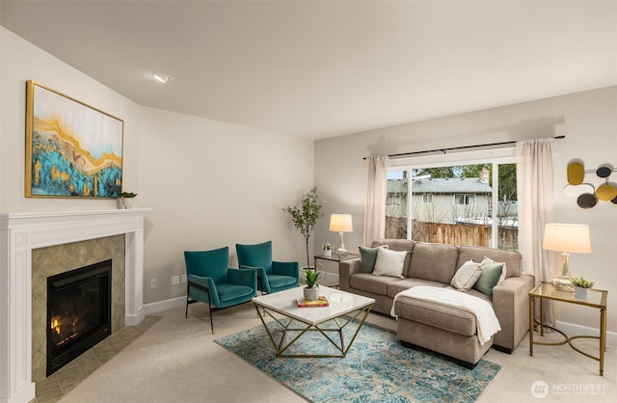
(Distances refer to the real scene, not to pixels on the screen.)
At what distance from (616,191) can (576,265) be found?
34.8 inches

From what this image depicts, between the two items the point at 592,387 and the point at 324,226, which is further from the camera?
the point at 324,226

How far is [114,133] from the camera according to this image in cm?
354

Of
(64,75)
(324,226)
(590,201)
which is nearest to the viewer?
(64,75)

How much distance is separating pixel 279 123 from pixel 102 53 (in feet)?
8.81

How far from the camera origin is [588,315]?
3512 millimetres

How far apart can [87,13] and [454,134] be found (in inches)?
167

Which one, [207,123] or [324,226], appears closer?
[207,123]

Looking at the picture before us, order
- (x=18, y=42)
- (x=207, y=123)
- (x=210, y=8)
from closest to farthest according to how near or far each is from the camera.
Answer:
(x=210, y=8) < (x=18, y=42) < (x=207, y=123)

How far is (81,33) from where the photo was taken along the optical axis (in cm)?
232

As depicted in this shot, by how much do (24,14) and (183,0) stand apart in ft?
3.66

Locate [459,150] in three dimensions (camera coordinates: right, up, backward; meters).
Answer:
(2.09, 0.70, -4.44)

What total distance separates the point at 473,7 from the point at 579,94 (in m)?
2.49

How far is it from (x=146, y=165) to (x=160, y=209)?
0.60 m

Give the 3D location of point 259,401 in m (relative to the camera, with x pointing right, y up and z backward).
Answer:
(-0.36, -1.48, -2.37)

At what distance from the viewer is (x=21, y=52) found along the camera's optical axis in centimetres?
242

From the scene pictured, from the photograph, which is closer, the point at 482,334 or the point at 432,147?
the point at 482,334

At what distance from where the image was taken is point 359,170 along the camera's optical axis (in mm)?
5594

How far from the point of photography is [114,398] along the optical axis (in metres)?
2.39

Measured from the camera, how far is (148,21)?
2172 millimetres

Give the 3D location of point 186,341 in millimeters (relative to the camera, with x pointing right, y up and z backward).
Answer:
(-1277, -1468, -3357)

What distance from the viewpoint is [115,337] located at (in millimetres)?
3418

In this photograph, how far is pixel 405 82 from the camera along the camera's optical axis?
10.7ft
